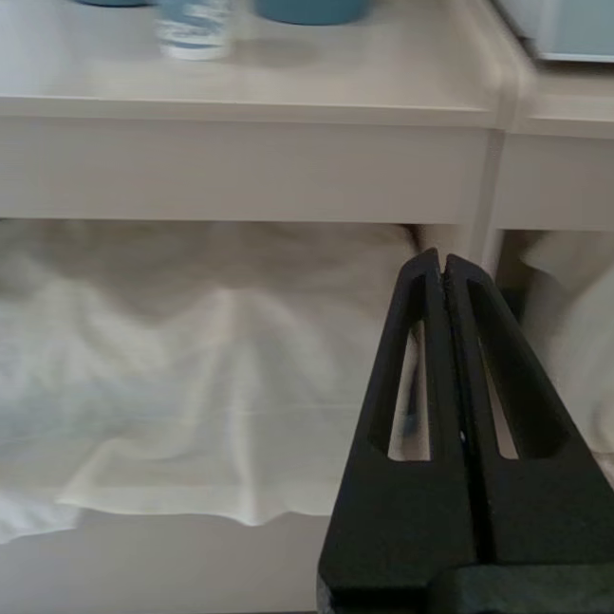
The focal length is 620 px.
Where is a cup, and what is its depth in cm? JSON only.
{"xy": [192, 39], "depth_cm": 48.7}
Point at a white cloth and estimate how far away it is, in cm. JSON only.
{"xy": [111, 366], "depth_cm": 72.1}
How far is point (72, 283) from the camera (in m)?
0.698
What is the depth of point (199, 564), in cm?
87.2
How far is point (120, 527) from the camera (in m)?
0.796
